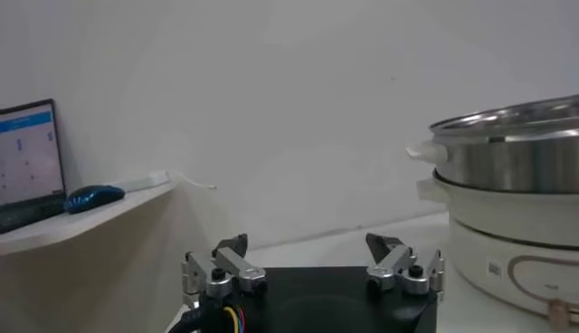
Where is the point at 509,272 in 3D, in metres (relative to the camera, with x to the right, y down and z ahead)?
(0.248, 0.118, 0.335)

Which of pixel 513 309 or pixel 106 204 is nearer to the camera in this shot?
pixel 513 309

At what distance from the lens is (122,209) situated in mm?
500

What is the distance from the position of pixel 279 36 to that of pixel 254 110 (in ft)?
0.564

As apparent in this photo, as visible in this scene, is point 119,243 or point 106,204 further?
point 119,243

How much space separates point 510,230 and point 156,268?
749 millimetres

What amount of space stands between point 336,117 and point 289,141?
121 millimetres

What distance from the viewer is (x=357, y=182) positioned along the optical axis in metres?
0.696

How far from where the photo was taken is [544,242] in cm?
30.5

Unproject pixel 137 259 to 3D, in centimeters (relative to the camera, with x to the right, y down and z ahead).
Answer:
(-39.2, 22.8, 75.0)

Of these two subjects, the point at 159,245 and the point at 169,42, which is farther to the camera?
the point at 159,245

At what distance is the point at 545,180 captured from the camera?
284 millimetres

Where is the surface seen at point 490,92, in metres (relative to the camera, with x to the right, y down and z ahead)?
(0.439, -0.169, 0.651)

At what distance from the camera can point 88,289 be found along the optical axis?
0.770 m

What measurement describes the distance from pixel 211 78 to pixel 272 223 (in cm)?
37.0

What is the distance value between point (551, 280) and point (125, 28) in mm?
869

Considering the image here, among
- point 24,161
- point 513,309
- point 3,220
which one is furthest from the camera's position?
point 24,161

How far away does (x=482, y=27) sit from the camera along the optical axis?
631 mm

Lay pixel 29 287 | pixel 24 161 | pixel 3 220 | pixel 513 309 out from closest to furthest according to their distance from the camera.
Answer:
pixel 513 309
pixel 3 220
pixel 24 161
pixel 29 287

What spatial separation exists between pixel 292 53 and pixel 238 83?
0.139 meters

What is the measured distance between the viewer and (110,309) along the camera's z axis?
2.546 ft

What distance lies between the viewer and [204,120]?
69.3cm

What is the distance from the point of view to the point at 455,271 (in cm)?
45.3
